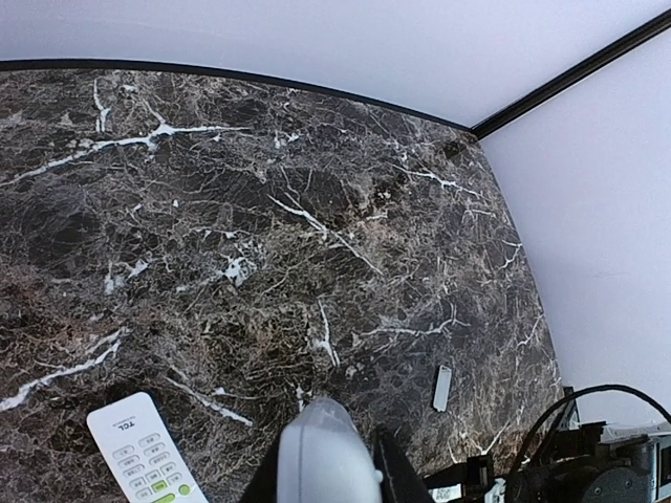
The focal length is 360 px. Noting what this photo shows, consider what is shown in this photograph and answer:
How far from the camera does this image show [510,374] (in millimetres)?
559

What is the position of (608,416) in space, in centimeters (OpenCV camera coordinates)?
(73.5, 42.6, 66.8)

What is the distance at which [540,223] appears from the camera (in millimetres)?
786

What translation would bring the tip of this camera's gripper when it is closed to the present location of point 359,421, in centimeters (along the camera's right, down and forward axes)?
(3.2, 12.4, 25.8)

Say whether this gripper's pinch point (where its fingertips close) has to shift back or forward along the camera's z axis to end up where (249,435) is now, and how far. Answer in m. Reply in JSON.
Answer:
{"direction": "forward", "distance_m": 0.188}

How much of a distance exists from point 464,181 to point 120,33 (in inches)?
25.15

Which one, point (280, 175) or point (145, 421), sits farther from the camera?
point (280, 175)

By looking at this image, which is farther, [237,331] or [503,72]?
[503,72]

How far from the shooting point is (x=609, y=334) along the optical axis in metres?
0.663

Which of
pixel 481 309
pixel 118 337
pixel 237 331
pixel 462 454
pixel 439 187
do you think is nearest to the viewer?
pixel 118 337

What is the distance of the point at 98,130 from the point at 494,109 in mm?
837

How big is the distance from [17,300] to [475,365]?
569 mm

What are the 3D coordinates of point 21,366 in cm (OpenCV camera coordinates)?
(-22.6, 8.4, 19.0)

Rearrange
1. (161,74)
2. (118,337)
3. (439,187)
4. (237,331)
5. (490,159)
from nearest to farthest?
(118,337) < (237,331) < (161,74) < (439,187) < (490,159)

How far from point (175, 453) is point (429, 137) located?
643 mm

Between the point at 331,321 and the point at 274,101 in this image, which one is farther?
the point at 274,101

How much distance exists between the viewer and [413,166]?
0.576 m

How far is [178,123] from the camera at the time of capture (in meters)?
0.340

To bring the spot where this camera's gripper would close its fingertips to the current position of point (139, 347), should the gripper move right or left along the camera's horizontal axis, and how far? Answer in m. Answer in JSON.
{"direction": "left", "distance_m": 0.151}

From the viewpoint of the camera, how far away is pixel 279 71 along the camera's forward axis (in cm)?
46.2

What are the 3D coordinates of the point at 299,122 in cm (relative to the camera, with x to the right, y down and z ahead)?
(-3.5, -17.0, 44.7)

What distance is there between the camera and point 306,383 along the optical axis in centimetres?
33.2

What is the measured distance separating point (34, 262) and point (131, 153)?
0.450ft

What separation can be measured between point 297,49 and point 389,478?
487 millimetres

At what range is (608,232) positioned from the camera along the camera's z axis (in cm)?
65.3

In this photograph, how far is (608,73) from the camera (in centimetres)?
58.7

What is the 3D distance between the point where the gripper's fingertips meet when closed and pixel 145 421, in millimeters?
201
